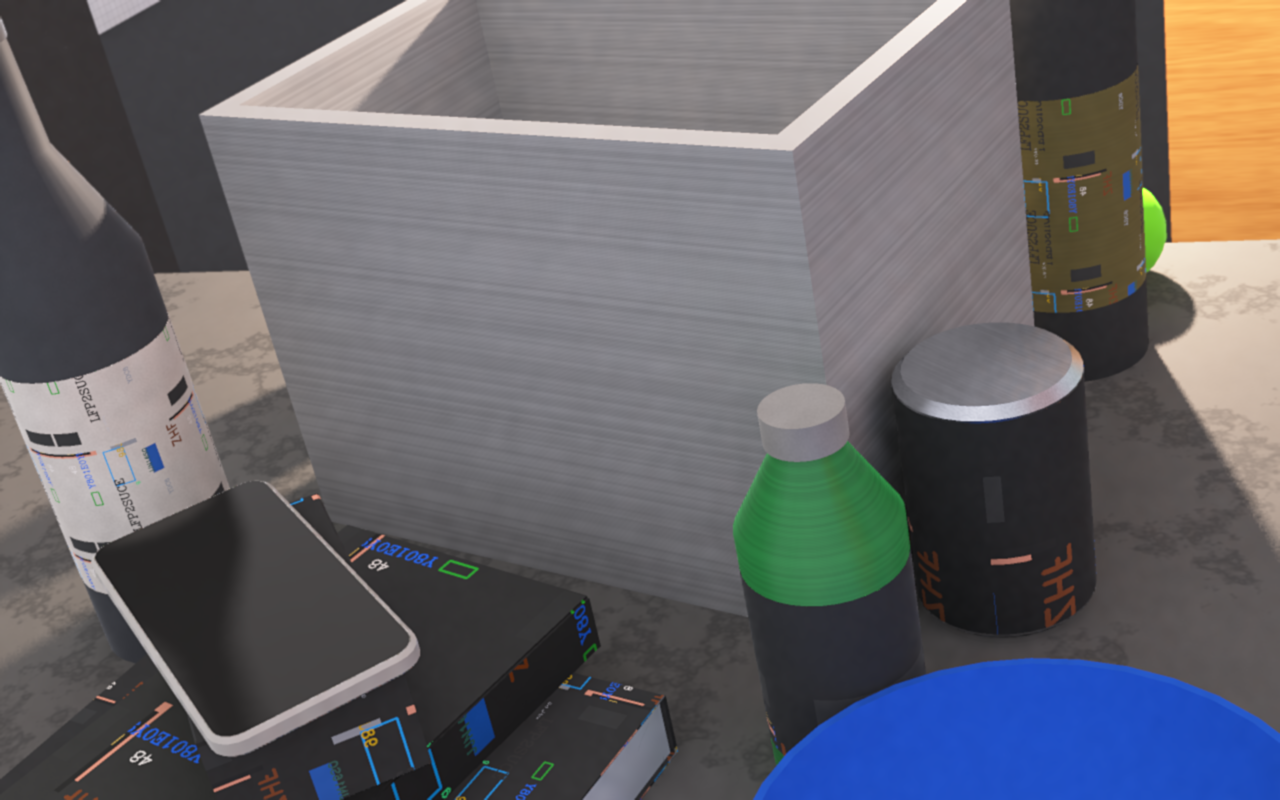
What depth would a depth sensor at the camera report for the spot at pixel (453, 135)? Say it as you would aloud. Sixty-nine centimetres
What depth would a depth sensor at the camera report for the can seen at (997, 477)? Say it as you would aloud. Sixty-six centimetres
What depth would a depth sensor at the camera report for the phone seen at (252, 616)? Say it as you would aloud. Sixty-one centimetres
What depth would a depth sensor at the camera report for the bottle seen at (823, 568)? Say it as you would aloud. Fifty-eight centimetres
